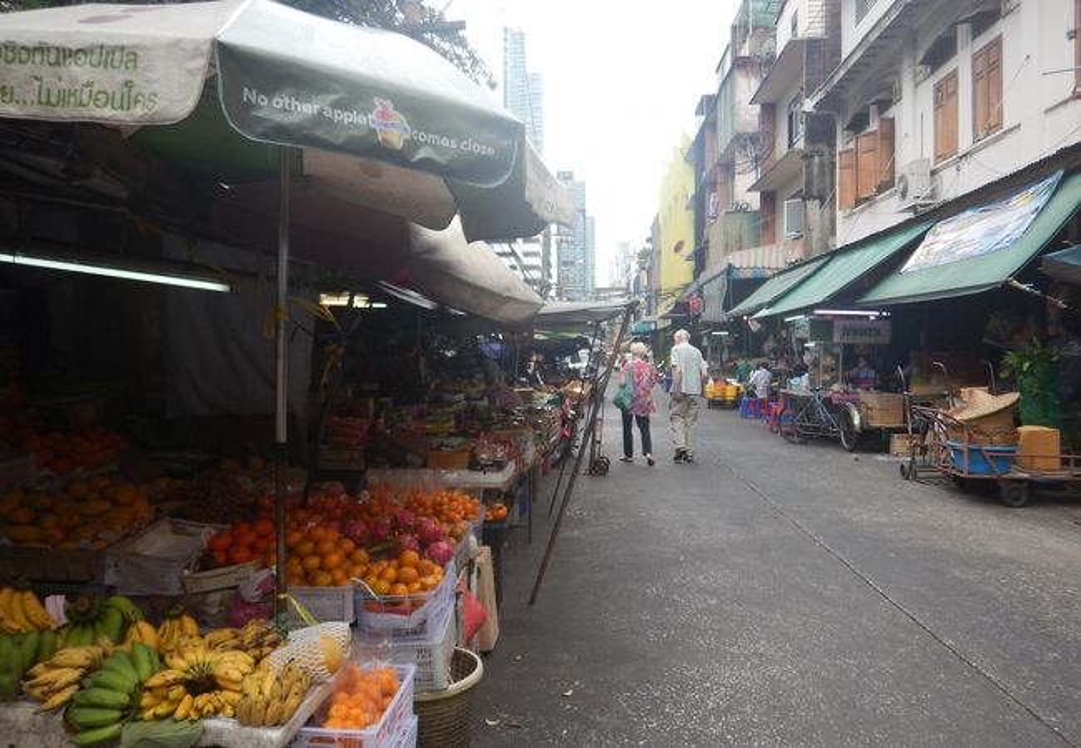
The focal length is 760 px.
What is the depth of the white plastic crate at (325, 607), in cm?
346.7
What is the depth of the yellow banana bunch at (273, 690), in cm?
245.1
